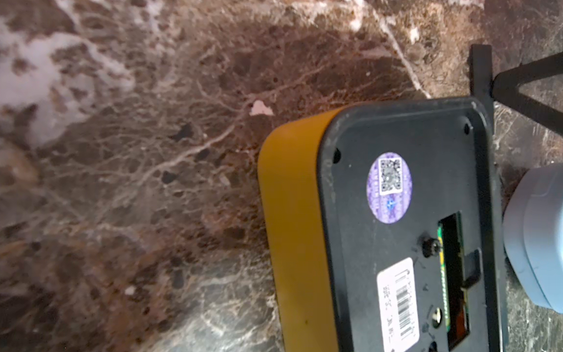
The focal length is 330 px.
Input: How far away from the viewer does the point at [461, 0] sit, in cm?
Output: 19.2 centimetres
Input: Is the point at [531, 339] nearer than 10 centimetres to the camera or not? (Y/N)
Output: N
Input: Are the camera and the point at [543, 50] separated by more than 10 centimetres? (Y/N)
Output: Y
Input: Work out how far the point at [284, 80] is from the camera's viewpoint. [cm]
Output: 13.3 centimetres
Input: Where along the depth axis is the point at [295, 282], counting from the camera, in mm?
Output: 115 millimetres
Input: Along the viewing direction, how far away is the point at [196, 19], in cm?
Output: 11.7 centimetres
